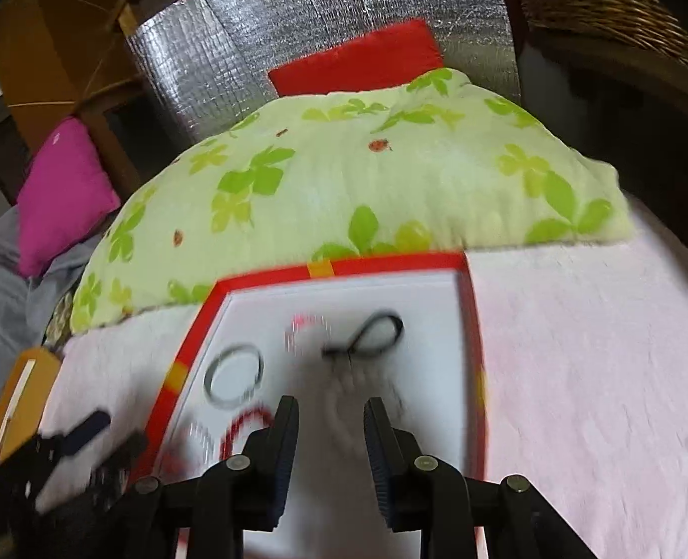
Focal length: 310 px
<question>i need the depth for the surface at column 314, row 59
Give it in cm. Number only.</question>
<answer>61.3</answer>
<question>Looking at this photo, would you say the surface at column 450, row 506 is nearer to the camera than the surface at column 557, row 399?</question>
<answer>yes</answer>
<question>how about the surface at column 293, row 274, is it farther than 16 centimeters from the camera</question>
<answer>yes</answer>
